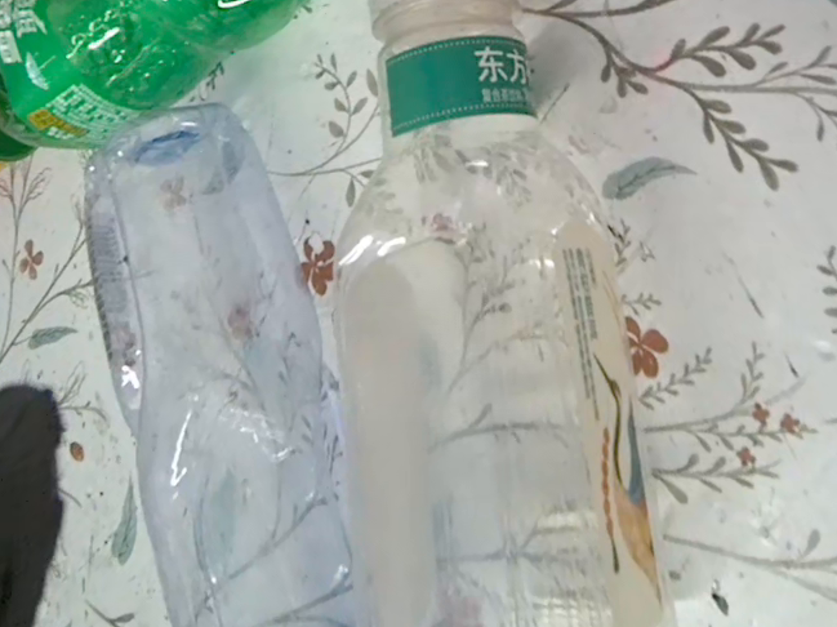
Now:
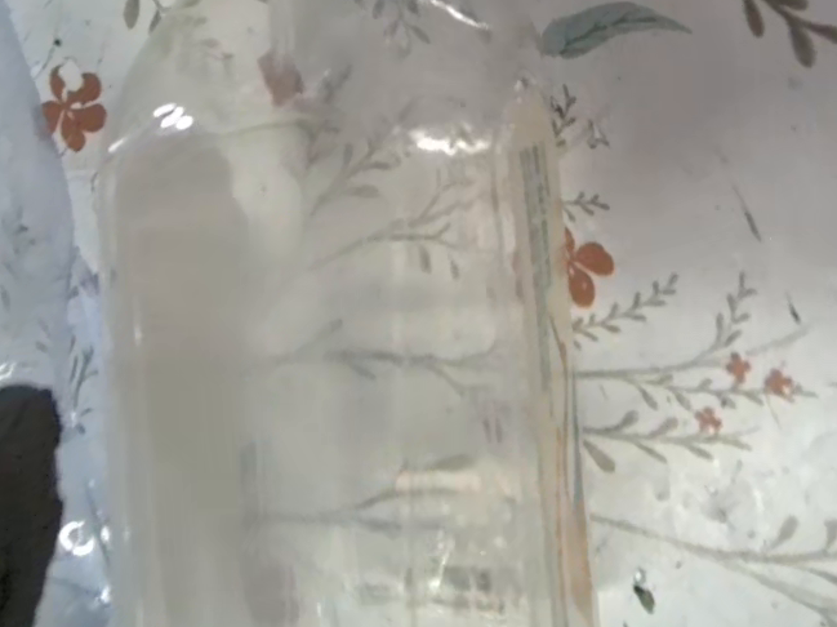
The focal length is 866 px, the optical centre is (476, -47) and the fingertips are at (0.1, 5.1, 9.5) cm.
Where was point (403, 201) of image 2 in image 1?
[525, 312]
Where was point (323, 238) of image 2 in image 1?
[477, 343]
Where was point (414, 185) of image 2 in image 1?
[531, 299]
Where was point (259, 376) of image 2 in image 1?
[443, 448]
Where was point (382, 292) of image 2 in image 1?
[516, 379]
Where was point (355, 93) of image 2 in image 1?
[489, 238]
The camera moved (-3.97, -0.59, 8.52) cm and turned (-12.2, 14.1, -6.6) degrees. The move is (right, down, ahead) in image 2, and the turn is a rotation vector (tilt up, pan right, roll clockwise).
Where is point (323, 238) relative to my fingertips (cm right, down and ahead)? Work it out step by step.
In image 1: (477, 343)
Lens distortion: small, but non-square pixels can throw off triangulation
Depth by eye ≈ 10.7 cm
Right of the camera ≈ -1.9 cm
Down from the camera ≈ 3.3 cm
Offset = (right, down, depth) - fingertips = (-1.9, 3.3, 10.7) - (0.1, 5.1, 9.5) = (-2.0, -1.8, 1.2) cm
Between the fingers? no
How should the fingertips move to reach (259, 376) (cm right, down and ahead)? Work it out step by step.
In image 1: (443, 448)
Lens distortion: small, but non-square pixels can throw off triangulation
Depth by eye ≈ 10.6 cm
Right of the camera ≈ -2.7 cm
Down from the camera ≈ 4.8 cm
Offset = (right, down, depth) - fingertips = (-2.7, 4.8, 10.6) - (0.1, 5.1, 9.5) = (-2.8, -0.3, 1.1) cm
Between the fingers? maybe
